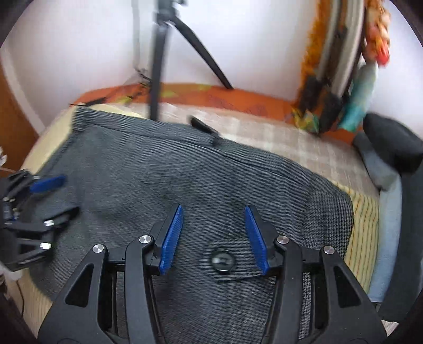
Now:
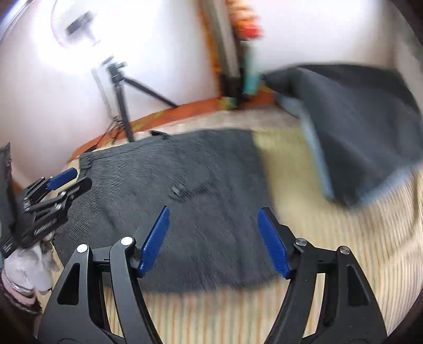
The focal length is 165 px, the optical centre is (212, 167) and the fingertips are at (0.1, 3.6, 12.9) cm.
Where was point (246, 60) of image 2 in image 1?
[363, 88]
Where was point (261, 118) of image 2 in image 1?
[339, 163]
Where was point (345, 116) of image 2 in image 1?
out of view
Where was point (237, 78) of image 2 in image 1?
[336, 97]
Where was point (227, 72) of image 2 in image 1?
[326, 82]
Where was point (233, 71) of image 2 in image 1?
[336, 86]
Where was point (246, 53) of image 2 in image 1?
[367, 79]
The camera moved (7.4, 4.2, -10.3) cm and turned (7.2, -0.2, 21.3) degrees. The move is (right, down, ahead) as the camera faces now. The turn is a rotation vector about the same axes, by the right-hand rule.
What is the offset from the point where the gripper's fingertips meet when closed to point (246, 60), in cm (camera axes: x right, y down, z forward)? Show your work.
Same point in image 1: (363, 88)
Lens distortion: too large to triangulate
Depth ≈ 22.6 cm
Right of the camera ≈ 5.7 cm
Down from the camera ≈ -17.6 cm
Offset = (right, down, depth) - fingertips = (5.7, -17.6, 22.6) - (0.1, 3.6, 12.9) = (5.6, -21.2, 9.7) cm
If I closed now, would that point be between the fingertips? no
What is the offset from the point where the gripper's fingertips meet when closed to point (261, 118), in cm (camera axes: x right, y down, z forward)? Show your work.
Same point in image 1: (339, 163)
Lens distortion: too large to triangulate
Depth ≈ 26.8 cm
Right of the camera ≈ 8.6 cm
Down from the camera ≈ -8.5 cm
Offset = (right, down, depth) - fingertips = (8.6, -8.5, 26.8) - (0.1, 3.6, 12.9) = (8.5, -12.1, 13.9) cm
If I closed now, would that point be between the fingertips? no
